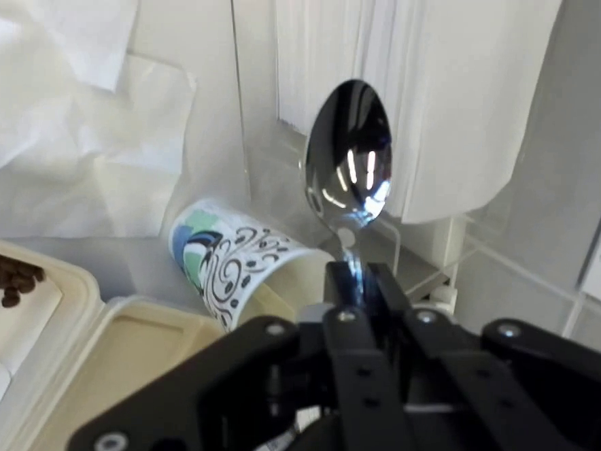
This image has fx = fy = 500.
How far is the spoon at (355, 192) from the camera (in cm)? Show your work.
Actual size ≈ 3.1 cm
Endpoints: (305, 192), (389, 192)
Size in the image = 389 - 305 = 84 px
Depth = focal length × actual size / size in the image = 500 × 3.1 / 84 = 18.5 cm
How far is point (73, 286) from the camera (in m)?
0.313
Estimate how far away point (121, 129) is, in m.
0.312
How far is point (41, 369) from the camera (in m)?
0.319
